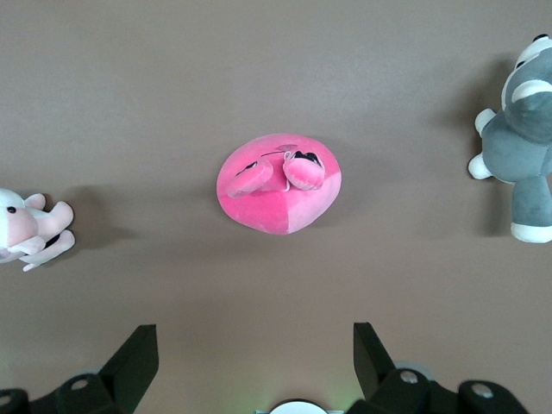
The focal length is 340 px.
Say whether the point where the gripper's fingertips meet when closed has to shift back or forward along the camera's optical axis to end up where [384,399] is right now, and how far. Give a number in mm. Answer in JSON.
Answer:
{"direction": "back", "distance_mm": 71}

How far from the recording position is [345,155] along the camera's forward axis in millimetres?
564

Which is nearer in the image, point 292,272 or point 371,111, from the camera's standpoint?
point 371,111

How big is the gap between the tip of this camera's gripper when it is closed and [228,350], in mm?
551

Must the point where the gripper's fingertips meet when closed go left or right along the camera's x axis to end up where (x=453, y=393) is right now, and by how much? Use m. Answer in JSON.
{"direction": "right", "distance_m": 0.066}

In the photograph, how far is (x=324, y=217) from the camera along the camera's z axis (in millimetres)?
590

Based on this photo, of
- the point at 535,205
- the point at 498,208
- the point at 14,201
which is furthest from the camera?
the point at 498,208

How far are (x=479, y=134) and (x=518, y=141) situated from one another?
7.7cm

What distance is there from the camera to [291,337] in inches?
25.40

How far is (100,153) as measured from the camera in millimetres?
589

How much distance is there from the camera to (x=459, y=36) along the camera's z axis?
51.3 cm

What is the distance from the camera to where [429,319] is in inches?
24.41

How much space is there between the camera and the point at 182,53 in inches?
21.39

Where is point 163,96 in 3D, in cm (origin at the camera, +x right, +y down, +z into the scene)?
(-19.3, -18.9, 56.0)

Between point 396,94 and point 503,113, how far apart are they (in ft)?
0.508

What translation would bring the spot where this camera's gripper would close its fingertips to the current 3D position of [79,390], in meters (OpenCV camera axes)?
(-0.049, -0.005, -0.063)

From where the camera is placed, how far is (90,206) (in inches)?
24.08

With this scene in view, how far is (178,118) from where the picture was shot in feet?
1.861

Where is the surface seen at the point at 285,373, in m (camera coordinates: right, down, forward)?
(0.014, 0.331, 0.664)

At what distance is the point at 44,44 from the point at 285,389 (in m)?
0.769

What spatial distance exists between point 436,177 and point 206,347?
21.09 inches

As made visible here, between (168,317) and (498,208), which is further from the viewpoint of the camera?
(168,317)

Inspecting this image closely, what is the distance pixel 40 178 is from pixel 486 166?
2.523ft

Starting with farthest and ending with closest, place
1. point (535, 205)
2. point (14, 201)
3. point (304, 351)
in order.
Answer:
1. point (304, 351)
2. point (14, 201)
3. point (535, 205)

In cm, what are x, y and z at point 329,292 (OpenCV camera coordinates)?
(9.6, 15.7, 62.0)

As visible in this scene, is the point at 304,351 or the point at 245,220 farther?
the point at 304,351

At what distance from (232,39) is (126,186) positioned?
1.031 feet
